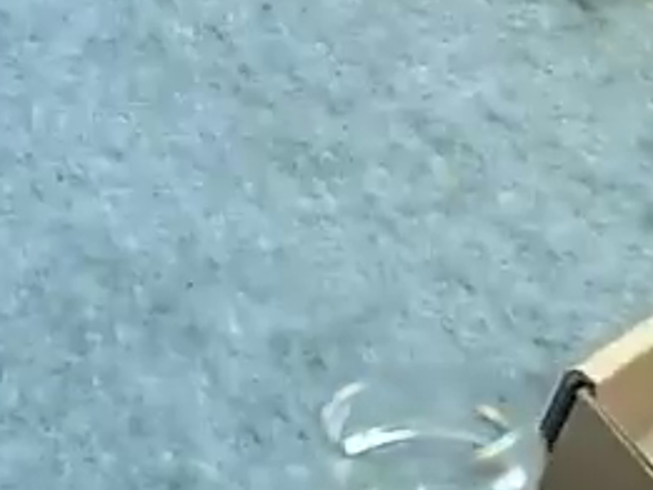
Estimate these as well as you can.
- the spot at 651,218 observed depth: 28 cm
- the spot at 263,246 observed depth: 26 cm
- the spot at 268,481 observed depth: 22 cm
- the spot at 529,211 observed depth: 28 cm
- the spot at 496,41 observed depth: 32 cm
- the spot at 3,86 observed depth: 28 cm
- depth at the spot at 516,188: 28 cm
- Distance (the spot at 268,481, the spot at 263,246): 6 cm
